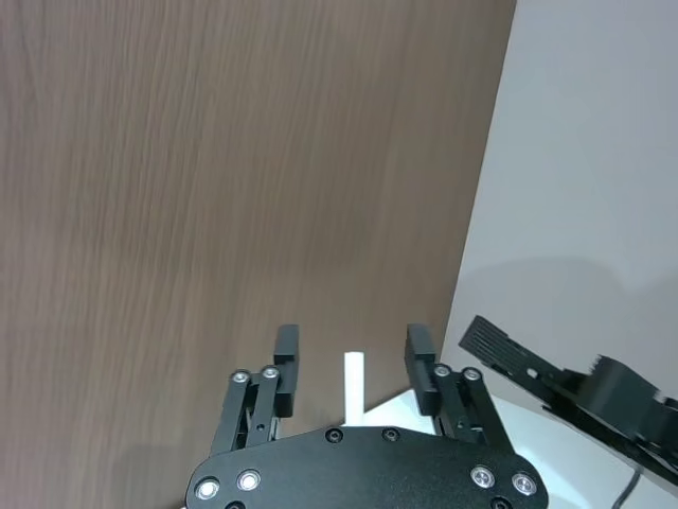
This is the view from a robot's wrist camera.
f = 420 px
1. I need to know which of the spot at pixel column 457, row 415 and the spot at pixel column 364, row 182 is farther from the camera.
The spot at pixel column 364, row 182
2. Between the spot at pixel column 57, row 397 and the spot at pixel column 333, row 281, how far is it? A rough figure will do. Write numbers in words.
Two hundred sixty-four millimetres
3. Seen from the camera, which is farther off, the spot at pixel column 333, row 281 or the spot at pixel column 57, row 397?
The spot at pixel column 333, row 281
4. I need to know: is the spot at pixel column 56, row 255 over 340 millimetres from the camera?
No
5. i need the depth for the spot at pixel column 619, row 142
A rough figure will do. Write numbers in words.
Five hundred fifteen millimetres
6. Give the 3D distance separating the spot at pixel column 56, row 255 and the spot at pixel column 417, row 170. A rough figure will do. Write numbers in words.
Four hundred two millimetres
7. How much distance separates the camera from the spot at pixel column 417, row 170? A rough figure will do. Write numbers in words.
Five hundred twenty millimetres
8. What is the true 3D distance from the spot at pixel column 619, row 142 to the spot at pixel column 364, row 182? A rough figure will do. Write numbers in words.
Three hundred thirty-six millimetres
